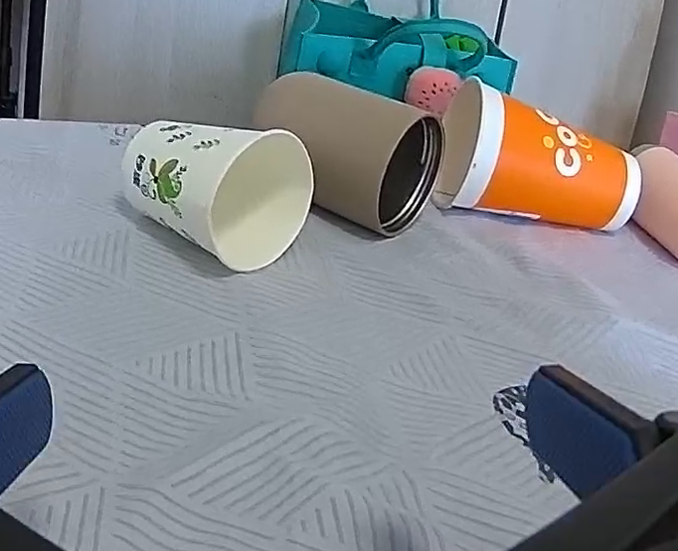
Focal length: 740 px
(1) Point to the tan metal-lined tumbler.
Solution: (352, 152)
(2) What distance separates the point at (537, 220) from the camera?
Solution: 50.2 centimetres
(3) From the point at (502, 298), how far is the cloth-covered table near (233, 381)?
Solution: 16.7 centimetres
